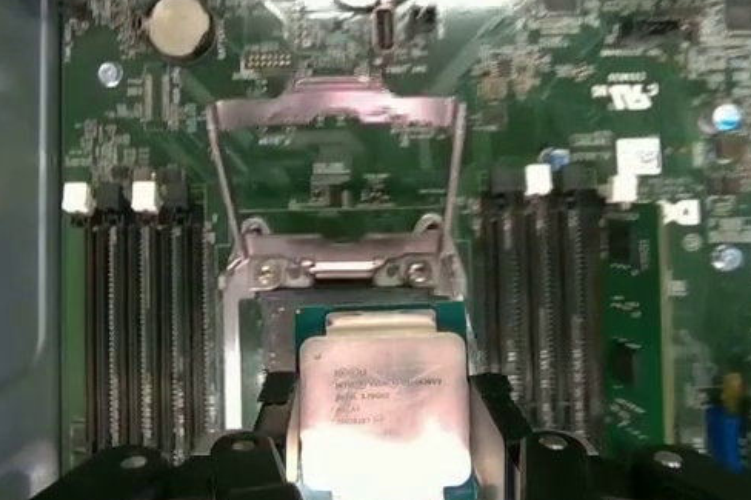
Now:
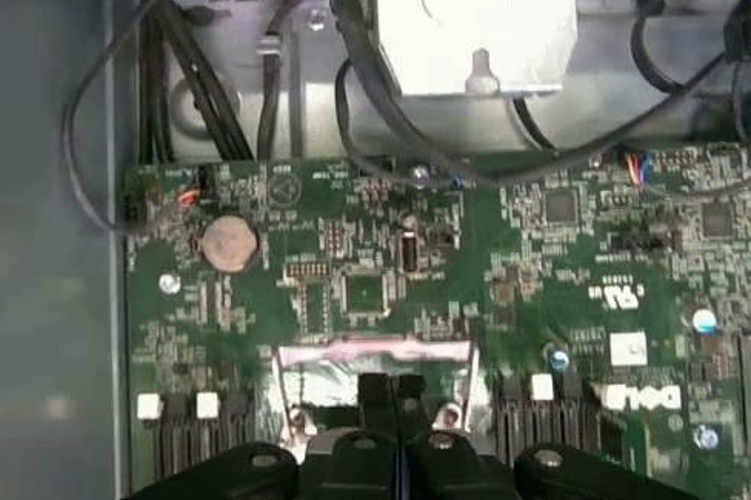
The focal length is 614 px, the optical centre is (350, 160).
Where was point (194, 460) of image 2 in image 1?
[131, 272]
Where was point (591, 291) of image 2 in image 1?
[595, 90]
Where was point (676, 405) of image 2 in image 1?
[693, 221]
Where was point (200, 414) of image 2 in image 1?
[137, 207]
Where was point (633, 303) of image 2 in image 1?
[643, 105]
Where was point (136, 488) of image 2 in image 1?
[65, 307]
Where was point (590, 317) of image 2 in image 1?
[593, 119]
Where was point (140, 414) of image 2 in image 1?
[67, 208]
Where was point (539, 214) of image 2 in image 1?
[536, 2]
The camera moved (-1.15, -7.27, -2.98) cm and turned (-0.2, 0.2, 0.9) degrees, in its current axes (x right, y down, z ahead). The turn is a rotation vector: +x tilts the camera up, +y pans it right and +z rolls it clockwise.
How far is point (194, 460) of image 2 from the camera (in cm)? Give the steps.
Same point in image 1: (131, 272)
Lens distortion: small
Without the rotation = (131, 272) rotated by (0.2, -0.2, -0.9) degrees = (130, 273)
Parallax in y = 273 - 460 = -187 px
Pixels from centre = 273 - 160 = 113 px
Depth = (focal length × move down - pixels from centre × move ahead) / parallax = (614 × (-7.27) - 113 × (-2.98)) / (-187) = (-4463.78 - (-336.74)) / (-187) = -4127.04 / (-187) = 22.1 cm
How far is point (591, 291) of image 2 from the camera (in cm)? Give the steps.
Same point in image 1: (595, 90)
Lens distortion: small
Without the rotation = (595, 90) rotated by (0.2, -0.2, -0.9) degrees = (591, 84)
Parallax in y = 84 - 291 = -207 px
Pixels from centre = 84 - 160 = -76 px
Depth = (focal length × move down - pixels from centre × move ahead) / parallax = (614 × (-7.27) - (-76) × (-2.98)) / (-207) = (-4463.78 - 226.48) / (-207) = -4690.26 / (-207) = 22.7 cm
